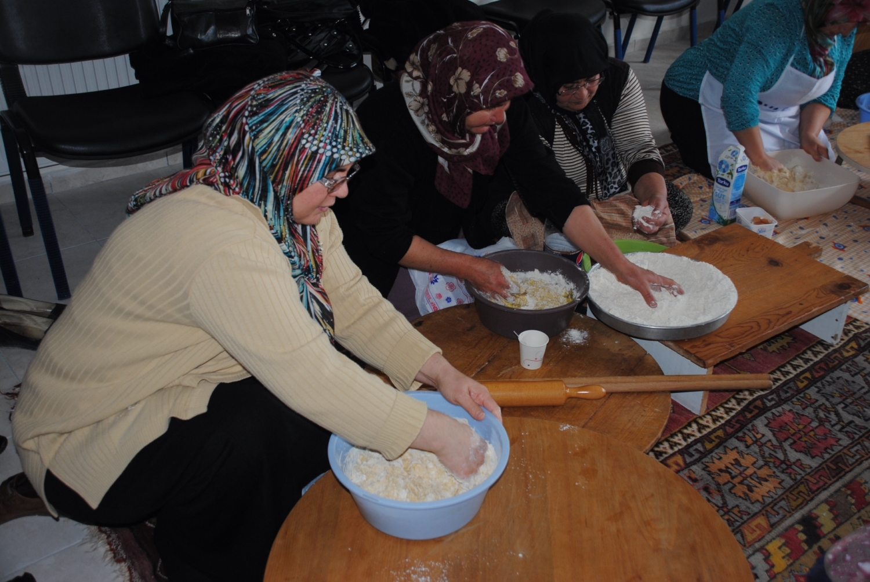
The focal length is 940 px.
the round metal tray seen at (654,329) or the spot at (108,345) farther away - the round metal tray seen at (654,329)
the spot at (38,132) camera distance - 3.2 metres
distance between the round metal tray seen at (654,329) and the spot at (85,429) - 1.4 metres
more remote of the spot at (85,429) and the spot at (834,494) - the spot at (834,494)
spatial distance the spot at (108,345) to the spot at (834,494) - 2.0 metres
